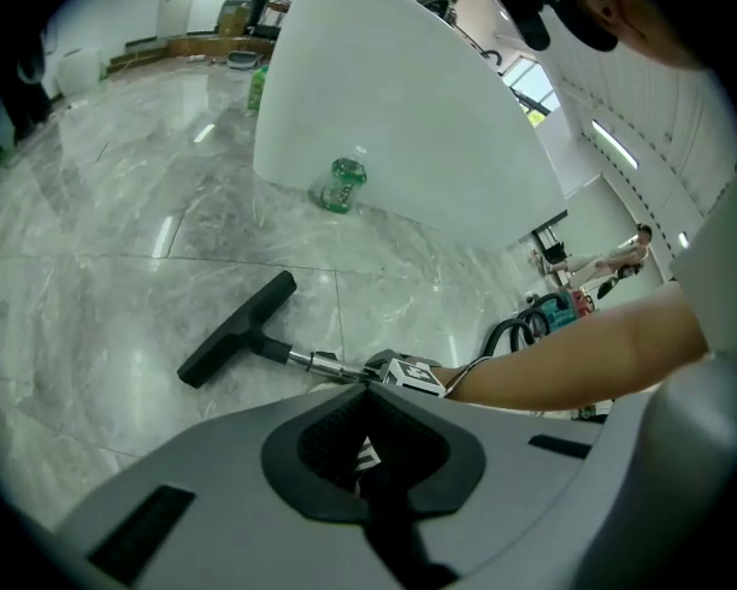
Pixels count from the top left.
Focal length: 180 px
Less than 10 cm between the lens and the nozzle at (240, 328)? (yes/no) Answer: no
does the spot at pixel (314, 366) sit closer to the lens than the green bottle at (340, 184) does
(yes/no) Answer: yes
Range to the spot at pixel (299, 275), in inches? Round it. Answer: 17 in
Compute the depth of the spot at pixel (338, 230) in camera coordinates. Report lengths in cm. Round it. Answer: 53 cm
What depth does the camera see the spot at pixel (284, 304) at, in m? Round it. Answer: 0.38 m
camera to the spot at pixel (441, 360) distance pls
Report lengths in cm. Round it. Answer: 53 cm
